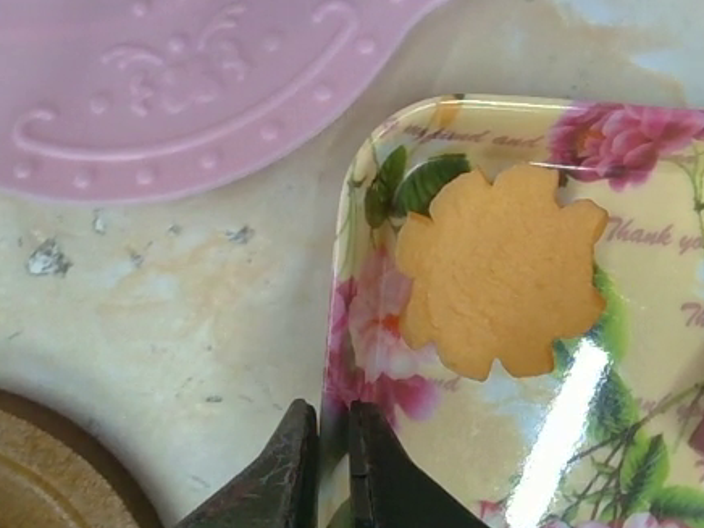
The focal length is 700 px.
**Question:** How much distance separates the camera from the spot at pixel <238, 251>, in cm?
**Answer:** The camera is 15.6 cm from the spot at pixel <238, 251>.

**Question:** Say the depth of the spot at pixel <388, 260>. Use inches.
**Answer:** 6.2 in or so.

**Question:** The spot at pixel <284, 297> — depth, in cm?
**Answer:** Roughly 15.7 cm.

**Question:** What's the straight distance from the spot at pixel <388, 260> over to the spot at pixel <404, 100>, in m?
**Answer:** My estimate is 0.035 m.

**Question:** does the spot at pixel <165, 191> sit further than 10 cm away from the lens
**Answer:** Yes

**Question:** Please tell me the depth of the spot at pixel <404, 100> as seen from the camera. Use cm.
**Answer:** I'd say 15.5 cm.

